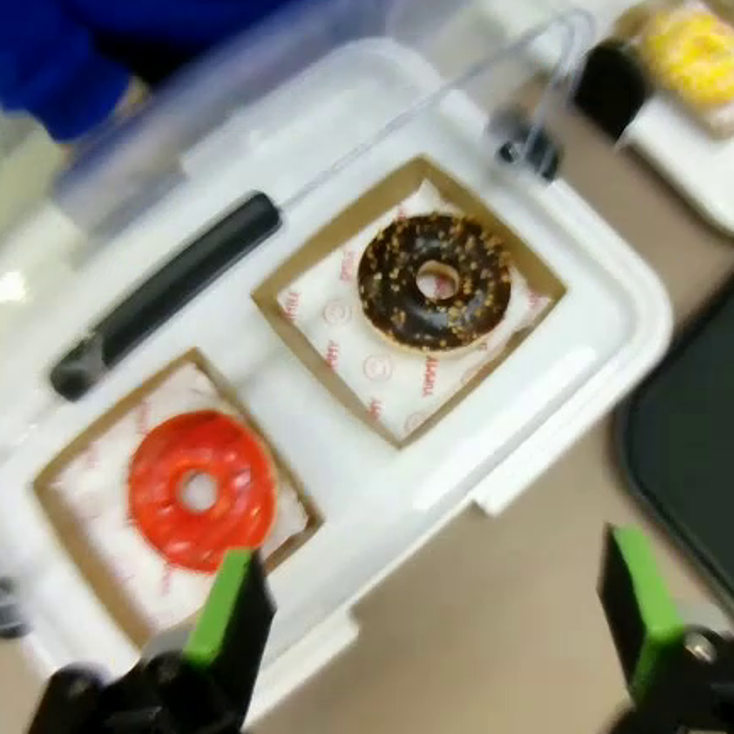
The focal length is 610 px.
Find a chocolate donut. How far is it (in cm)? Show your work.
Location: (450, 246)
Endpoints: (359, 283), (509, 283)
Size in pixels = 509 − 359 = 150 px
True size ≈ 8.9 cm
Distance = focal length × true size ÷ size in pixels = 610 × 8.9 ÷ 150 = 36.2 cm
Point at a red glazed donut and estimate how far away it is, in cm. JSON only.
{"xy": [195, 443], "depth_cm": 32.7}
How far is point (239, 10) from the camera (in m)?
0.394
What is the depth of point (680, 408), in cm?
37.3
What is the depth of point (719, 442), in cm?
36.7
